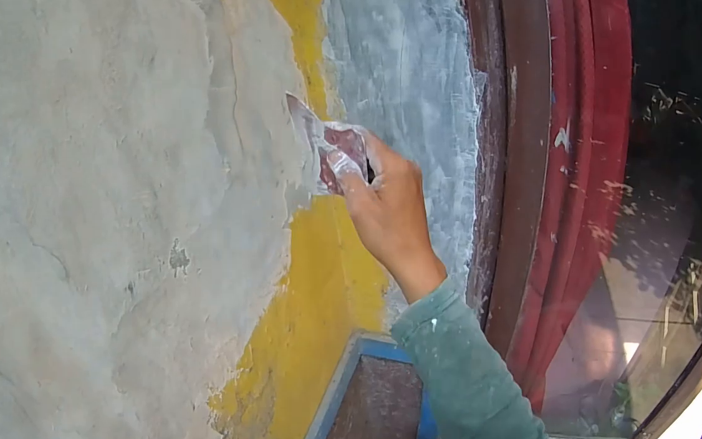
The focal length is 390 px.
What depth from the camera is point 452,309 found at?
1.072 ft

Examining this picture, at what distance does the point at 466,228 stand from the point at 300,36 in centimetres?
37.3

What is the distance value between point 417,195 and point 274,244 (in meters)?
0.201

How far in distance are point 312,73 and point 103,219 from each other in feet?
1.251

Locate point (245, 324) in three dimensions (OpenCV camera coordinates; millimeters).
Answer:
(-114, 114, 398)

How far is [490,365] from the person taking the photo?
0.317 meters

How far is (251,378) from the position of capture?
414 mm

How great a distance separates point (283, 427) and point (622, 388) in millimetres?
844

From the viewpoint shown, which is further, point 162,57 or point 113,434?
point 162,57

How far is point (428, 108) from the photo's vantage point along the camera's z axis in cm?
50.3

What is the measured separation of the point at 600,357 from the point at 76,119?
2123 millimetres

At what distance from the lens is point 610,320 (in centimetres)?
178.4

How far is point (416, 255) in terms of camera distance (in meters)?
0.325

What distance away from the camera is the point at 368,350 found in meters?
0.816

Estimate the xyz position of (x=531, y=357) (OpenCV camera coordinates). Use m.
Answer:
(0.486, 0.335, 0.883)

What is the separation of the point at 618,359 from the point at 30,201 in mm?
2179

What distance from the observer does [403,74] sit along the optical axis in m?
0.485

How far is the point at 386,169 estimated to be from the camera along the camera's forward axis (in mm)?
322

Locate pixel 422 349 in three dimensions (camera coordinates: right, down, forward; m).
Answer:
(0.070, 0.119, 0.344)
